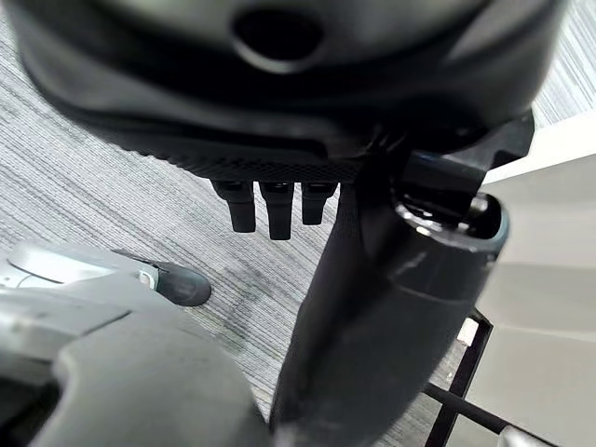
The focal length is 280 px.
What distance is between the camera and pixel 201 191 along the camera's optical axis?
544 mm

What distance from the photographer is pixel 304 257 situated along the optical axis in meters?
0.606

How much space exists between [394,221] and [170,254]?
0.543 m

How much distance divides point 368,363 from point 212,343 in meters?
0.050

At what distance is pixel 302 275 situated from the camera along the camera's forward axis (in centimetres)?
60.1

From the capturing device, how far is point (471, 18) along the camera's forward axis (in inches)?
1.56

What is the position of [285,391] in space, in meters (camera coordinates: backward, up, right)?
(-0.091, -0.051, -0.008)

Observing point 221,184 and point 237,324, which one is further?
point 237,324

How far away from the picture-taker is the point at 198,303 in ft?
1.722

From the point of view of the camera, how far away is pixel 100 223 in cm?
49.2

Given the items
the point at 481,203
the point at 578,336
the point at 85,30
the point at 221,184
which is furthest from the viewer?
the point at 578,336

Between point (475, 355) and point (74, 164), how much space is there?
972mm

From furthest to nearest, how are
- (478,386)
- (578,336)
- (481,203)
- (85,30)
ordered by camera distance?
1. (478,386)
2. (578,336)
3. (481,203)
4. (85,30)

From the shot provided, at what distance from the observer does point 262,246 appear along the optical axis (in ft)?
1.889

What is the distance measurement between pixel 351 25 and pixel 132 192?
0.575 meters

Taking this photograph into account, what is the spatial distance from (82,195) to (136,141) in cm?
55.9

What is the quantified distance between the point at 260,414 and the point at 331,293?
4.6 cm

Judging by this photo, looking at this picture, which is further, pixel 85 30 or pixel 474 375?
pixel 474 375

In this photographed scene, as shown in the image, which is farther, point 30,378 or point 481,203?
point 481,203

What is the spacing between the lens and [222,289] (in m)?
0.545

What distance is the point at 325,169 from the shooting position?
7.1 cm

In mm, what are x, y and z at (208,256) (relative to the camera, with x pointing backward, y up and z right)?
(-541, -42, -198)

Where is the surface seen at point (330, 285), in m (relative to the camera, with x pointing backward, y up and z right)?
(-0.071, -0.013, 0.005)
